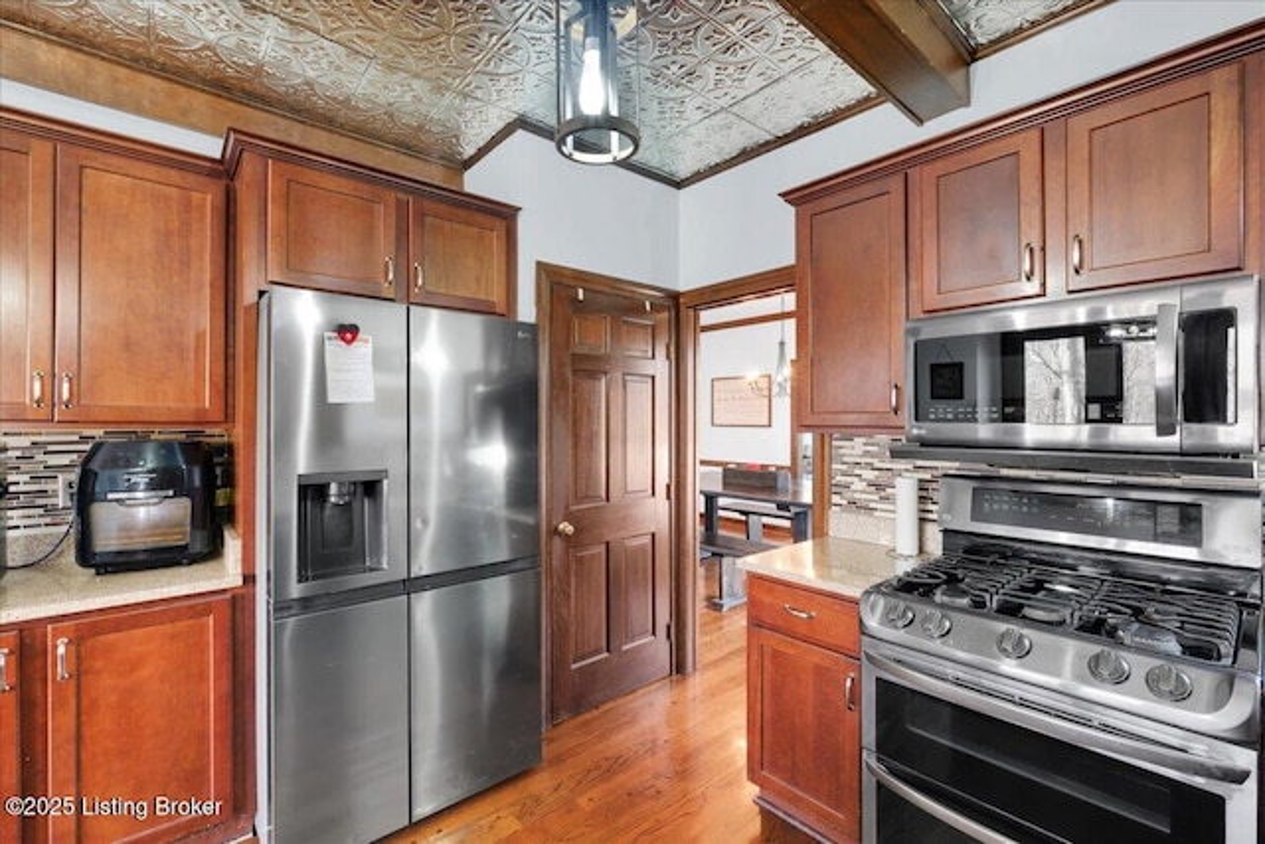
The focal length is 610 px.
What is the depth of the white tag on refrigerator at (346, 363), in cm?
195.5
